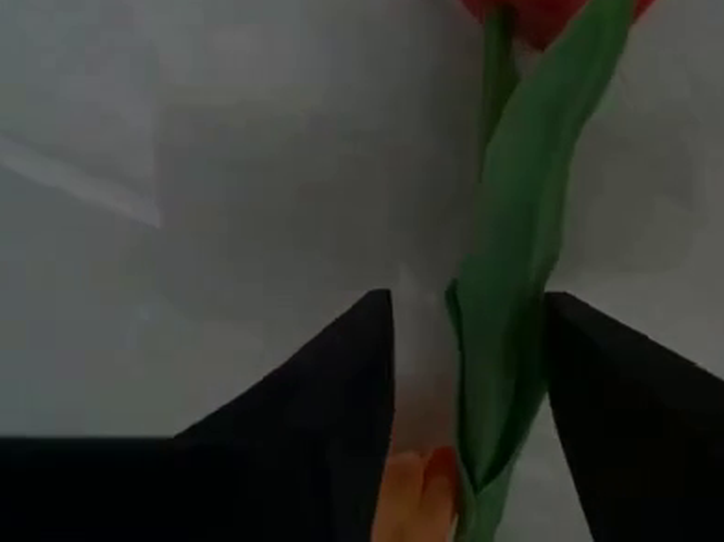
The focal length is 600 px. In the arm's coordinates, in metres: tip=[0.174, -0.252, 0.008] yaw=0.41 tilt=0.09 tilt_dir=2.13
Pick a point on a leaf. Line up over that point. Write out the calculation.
Leaf: at (495, 293)
Spot straight below the gripper: (474, 313)
Error right in the picture ≈ 0.003 m
Error up in the picture ≈ 0.009 m
Picture right, in the arm's axes = (cos(yaw), sin(yaw)) = (cos(0.41), sin(0.41)) = (0.917, 0.399)
Picture up, in the arm's axes = (-sin(yaw), cos(yaw)) = (-0.399, 0.917)
Move = error right × picture right + error up × picture up = 0.003 × (0.917, 0.399) + 0.009 × (-0.399, 0.917) = (-0.001, 0.009) m
Target = tip + move = (0.174, -0.252) + (-0.001, 0.009) = (0.173, -0.243) m
Length of the move = √((-0.001)² + 0.009²) = 0.009 m
Lined up before the move (within 0.02 m)? 0.009 < 0.02, so yes
